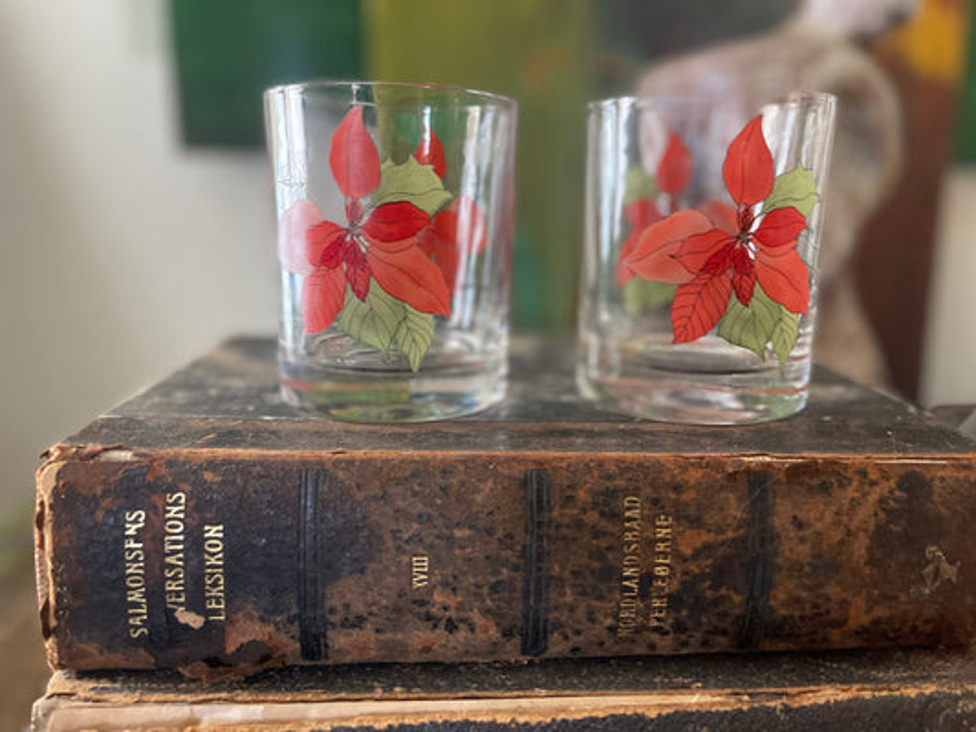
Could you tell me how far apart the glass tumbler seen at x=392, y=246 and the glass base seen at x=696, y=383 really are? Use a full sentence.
Between the glass tumbler seen at x=392, y=246 and the glass base seen at x=696, y=383, the distance is 0.101m.

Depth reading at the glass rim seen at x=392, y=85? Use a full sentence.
From where the picture was taken, the glass rim seen at x=392, y=85 is about 0.291m away.

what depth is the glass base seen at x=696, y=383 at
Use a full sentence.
The camera is separated from the glass base seen at x=696, y=383 by 0.323m.

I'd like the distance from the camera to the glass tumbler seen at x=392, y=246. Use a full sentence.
The camera depth at the glass tumbler seen at x=392, y=246 is 0.298m.

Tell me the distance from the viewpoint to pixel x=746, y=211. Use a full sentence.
The estimated depth of pixel x=746, y=211 from the camera is 0.303m.

